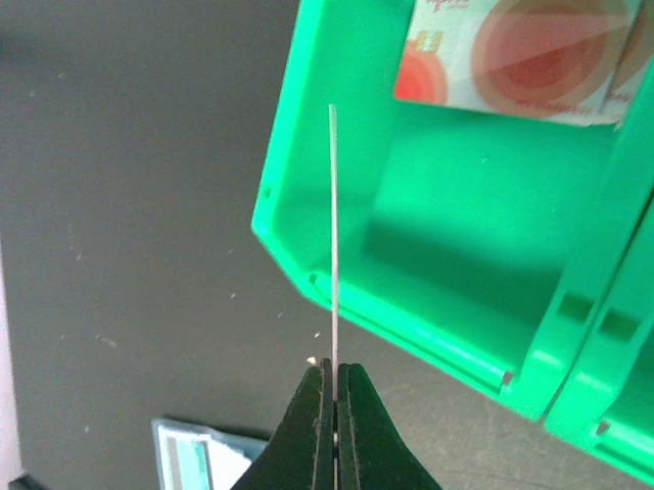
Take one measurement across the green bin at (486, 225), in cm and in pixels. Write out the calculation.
True size ≈ 12.0 cm
Opposite edges: (274, 123), (614, 271)
Size in pixels = √((614 - 274)² + (271 - 123)²) = 371 px
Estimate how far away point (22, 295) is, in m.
0.559
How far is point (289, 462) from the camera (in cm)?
5.6
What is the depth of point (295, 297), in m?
0.257
